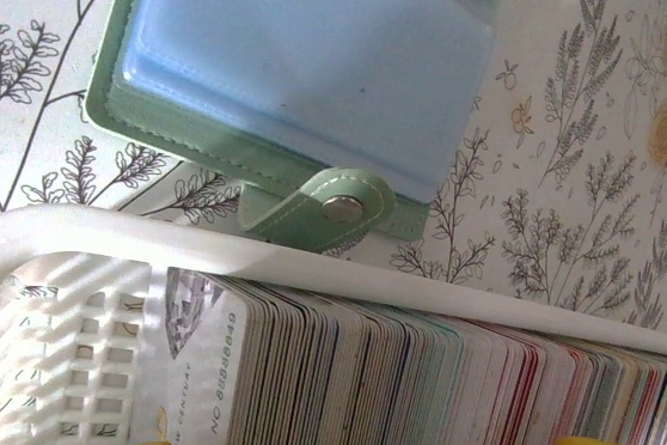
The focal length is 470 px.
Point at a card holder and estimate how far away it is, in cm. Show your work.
Location: (273, 92)
Edges: (97, 62), (465, 125)
Size in pixels = √((465 − 97)² + (125 − 62)²) = 373 px
True size ≈ 10.4 cm
Depth = focal length × true size / size in pixels = 470 × 10.4 / 373 = 13.1 cm
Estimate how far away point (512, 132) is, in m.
0.176
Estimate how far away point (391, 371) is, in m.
0.102
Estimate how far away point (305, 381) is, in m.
0.092
